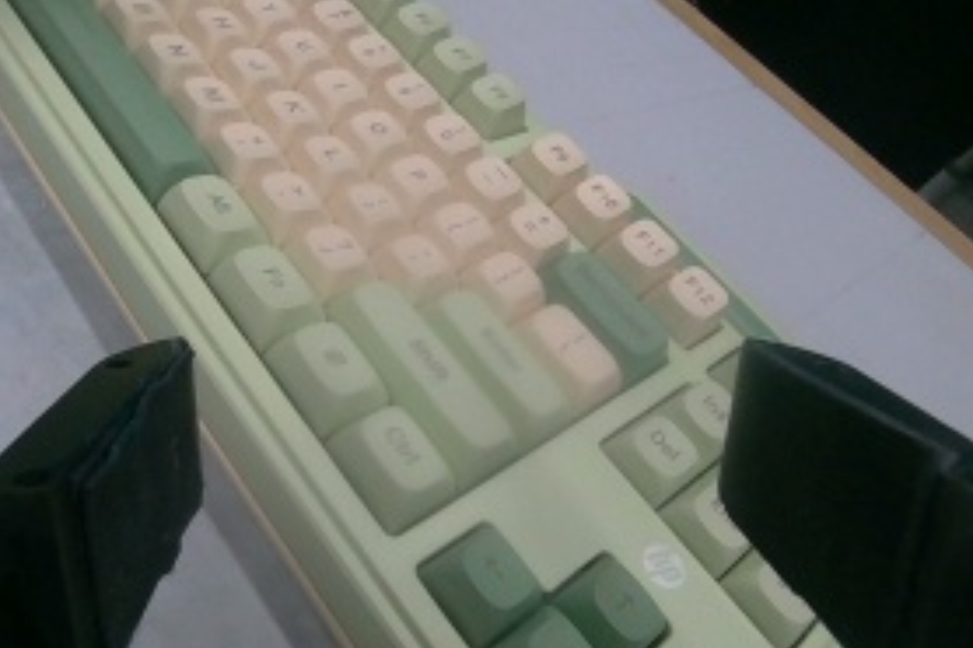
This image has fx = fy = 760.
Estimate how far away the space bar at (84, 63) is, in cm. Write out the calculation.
True size ≈ 1.7 cm
Endpoints: (63, 79), (117, 40)
Size in pixels = √((117 − 63)² + (79 − 40)²) = 67 px
Distance from the camera = focal length × true size / size in pixels = 760 × 1.7 / 67 = 19.3 cm
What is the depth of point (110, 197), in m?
0.174
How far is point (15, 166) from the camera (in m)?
0.195
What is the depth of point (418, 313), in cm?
17.8
